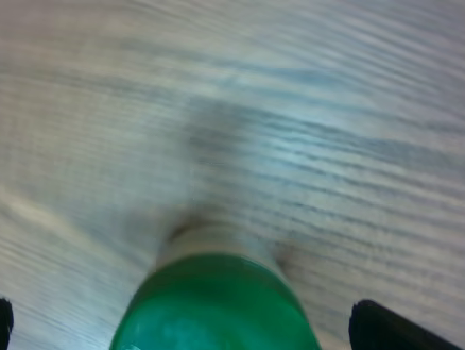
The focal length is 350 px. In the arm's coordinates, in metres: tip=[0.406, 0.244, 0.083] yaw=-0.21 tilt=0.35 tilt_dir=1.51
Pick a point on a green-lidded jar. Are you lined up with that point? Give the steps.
Green-lidded jar: at (214, 328)
Going straight down, the gripper lands at: (186, 316)
Error right in the picture ≈ 0.008 m
Error up in the picture ≈ 0.002 m
Picture right, in the arm's axes = (cos(yaw), sin(yaw)) = (cos(-0.21), sin(-0.21)) = (0.978, -0.208)
Picture up, in the arm's axes = (-sin(yaw), cos(yaw)) = (0.208, 0.978)
Move = error right × picture right + error up × picture up = 0.008 × (0.978, -0.208) + 0.002 × (0.208, 0.978) = (0.008, 0.000) m
Goal = tip + move = (0.406, 0.244) + (0.008, 0.000) = (0.414, 0.244) m
Distance to move = √(0.008² + 0.000²) = 0.008 m
Lined up (within 0.02 m)? 0.008 < 0.02, so yes
